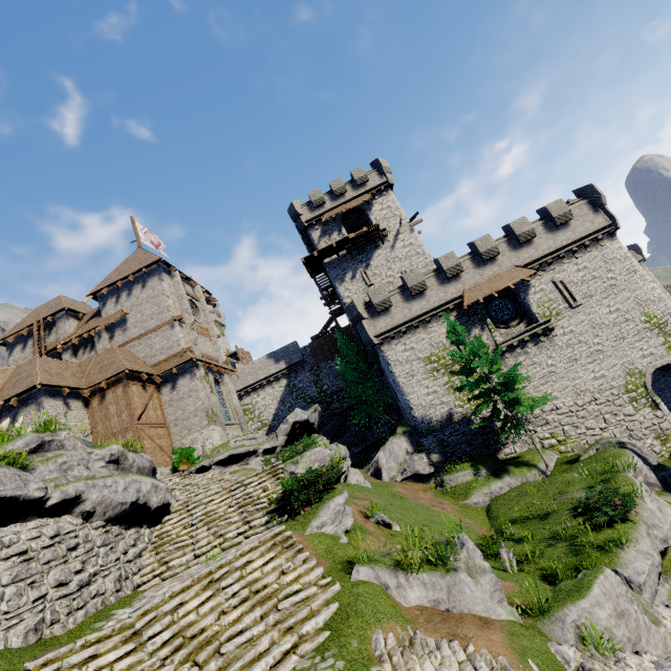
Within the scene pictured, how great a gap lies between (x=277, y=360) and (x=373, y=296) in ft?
61.1

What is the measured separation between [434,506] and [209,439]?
14643 millimetres

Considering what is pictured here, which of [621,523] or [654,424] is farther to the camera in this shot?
[654,424]

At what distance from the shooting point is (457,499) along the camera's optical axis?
62.2ft

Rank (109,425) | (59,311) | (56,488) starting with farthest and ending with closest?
1. (59,311)
2. (109,425)
3. (56,488)

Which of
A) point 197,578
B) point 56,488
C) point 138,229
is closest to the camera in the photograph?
point 197,578

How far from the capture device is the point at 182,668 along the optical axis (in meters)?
6.29

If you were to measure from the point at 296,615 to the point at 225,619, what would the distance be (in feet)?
5.02

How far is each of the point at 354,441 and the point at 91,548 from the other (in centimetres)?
2609

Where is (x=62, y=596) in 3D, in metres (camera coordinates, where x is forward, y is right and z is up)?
(7.88, -6.41, -6.12)

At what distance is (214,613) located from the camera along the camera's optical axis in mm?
7375

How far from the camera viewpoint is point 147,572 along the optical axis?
1069 centimetres

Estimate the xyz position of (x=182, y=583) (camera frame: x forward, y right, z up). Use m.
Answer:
(8.19, -3.72, -6.05)

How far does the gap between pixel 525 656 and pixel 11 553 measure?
10.9m

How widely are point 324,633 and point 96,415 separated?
69.2 ft

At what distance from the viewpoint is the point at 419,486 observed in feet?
70.3

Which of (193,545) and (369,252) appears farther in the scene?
(369,252)

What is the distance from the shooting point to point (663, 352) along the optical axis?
22.6 meters

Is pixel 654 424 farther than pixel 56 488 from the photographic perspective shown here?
Yes

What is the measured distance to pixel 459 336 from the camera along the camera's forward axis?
21.5 m

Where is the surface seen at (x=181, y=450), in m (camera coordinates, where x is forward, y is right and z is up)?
(20.95, -9.59, -7.17)

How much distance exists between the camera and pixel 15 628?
6.80 meters

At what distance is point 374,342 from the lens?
2566 cm
